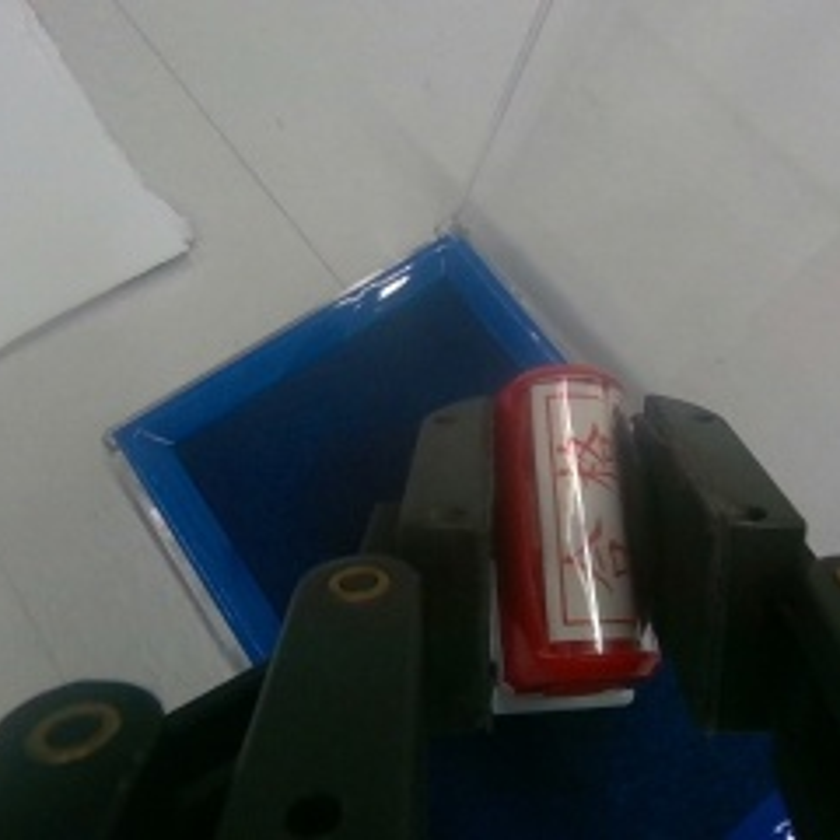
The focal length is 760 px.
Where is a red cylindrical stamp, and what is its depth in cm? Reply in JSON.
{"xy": [575, 638], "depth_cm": 8.4}
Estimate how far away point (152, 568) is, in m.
0.153
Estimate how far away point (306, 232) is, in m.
0.185
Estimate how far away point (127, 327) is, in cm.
17.3
